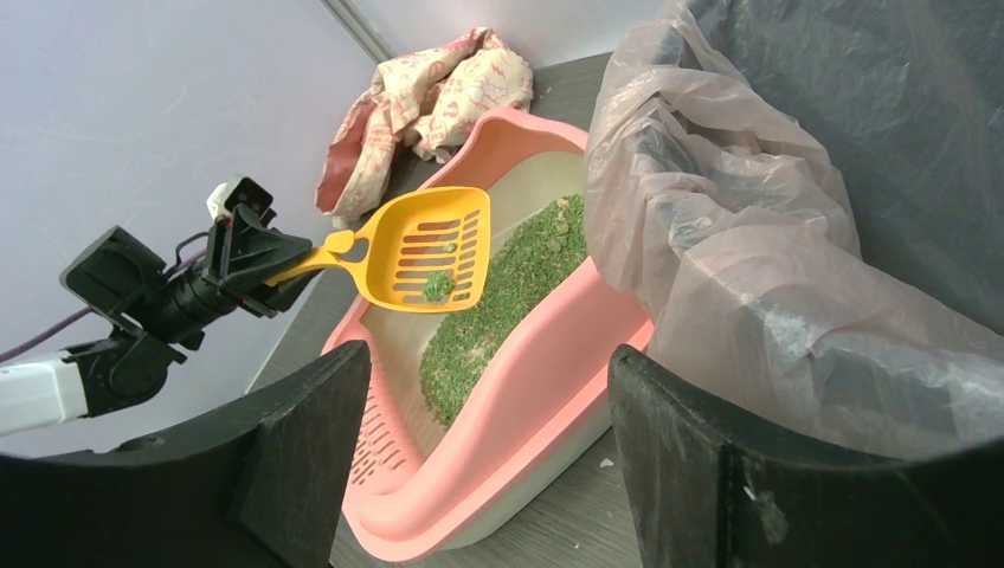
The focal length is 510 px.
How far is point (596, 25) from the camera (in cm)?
69.8
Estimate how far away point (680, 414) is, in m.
0.09
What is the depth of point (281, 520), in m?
0.09
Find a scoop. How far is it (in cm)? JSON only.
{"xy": [426, 233], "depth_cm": 42.2}
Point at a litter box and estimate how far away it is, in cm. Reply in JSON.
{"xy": [441, 484], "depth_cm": 34.1}
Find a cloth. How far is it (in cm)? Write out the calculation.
Pixel: (444, 83)
Endpoints: (323, 171), (511, 49)
Size in pixels = sqrt((511 - 323)^2 + (171 - 49)^2) = 224 px
True size: about 34.7 cm
Distance = focal length * true size / size in pixels = 510 * 34.7 / 224 = 79.0 cm
